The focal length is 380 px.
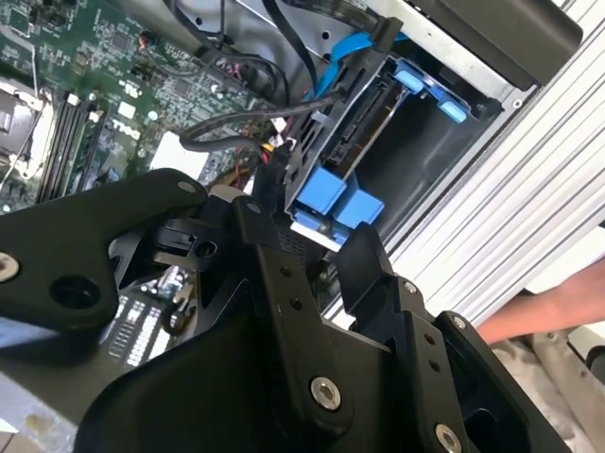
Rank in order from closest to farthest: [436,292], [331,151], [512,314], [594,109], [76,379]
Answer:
1. [76,379]
2. [331,151]
3. [594,109]
4. [436,292]
5. [512,314]

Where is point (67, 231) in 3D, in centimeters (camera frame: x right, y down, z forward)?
(-4.7, 0.1, 7.5)

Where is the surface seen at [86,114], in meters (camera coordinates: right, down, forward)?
(-0.187, -0.096, 0.324)

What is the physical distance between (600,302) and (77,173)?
747mm

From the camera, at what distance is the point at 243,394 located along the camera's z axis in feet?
0.22

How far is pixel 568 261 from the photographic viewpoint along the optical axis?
564 millimetres

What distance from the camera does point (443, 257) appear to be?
0.45 m

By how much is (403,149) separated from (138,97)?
237 mm

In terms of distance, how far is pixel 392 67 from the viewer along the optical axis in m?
0.20

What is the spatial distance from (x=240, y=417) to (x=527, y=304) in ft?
2.24

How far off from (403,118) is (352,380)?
275mm

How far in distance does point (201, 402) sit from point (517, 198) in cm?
42.9

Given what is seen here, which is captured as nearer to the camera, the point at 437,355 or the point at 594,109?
the point at 437,355

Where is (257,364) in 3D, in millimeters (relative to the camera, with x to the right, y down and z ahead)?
(-9, 27, 73)

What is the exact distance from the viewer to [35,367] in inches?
2.41

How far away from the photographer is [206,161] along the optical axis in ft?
1.19

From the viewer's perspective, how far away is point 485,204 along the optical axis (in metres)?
0.41

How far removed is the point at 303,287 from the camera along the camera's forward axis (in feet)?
0.29

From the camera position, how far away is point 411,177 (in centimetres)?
25.8

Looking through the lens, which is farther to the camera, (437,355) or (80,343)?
(437,355)

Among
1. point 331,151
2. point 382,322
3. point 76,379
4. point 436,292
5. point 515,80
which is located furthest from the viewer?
point 436,292

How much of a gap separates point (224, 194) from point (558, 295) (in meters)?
0.67

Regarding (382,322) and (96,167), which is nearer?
(382,322)
